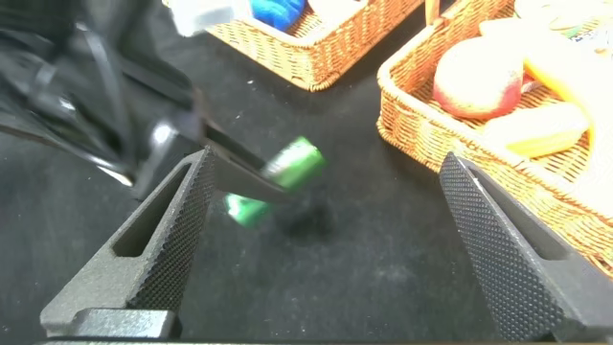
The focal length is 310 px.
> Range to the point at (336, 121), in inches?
13.3 in or so.
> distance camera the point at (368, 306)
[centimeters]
Around 23.8 cm.
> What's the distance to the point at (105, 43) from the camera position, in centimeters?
Its depth is about 15.4 cm.
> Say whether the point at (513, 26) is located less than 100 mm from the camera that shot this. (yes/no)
no
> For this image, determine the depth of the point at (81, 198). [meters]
About 0.346 m from the camera.
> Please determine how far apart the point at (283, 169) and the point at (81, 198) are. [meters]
roughly 0.258 m
